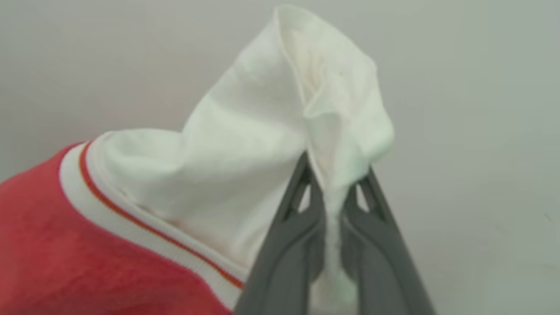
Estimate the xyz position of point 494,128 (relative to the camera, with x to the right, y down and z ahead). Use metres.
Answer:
(0.147, -0.020, 0.262)

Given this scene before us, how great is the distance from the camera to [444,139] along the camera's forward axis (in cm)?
27.5

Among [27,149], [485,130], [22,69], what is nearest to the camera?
[485,130]

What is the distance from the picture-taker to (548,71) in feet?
0.767

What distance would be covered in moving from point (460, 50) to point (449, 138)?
64 mm

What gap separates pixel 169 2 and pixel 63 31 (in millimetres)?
86

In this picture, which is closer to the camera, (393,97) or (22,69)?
(393,97)

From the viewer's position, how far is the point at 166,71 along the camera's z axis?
0.295 meters

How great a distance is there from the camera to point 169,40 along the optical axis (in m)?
0.280

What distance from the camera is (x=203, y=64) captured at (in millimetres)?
285

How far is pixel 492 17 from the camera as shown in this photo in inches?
8.86

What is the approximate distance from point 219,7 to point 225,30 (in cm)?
1.5

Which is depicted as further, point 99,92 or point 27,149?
point 27,149

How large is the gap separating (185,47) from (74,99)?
0.108m

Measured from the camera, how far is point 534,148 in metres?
0.263

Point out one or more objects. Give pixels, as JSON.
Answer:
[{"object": "garment", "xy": [48, 265]}, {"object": "striped band", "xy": [147, 224]}]

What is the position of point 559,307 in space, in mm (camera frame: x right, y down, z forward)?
(232, 126, 315)

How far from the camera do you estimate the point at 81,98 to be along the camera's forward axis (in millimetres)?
325
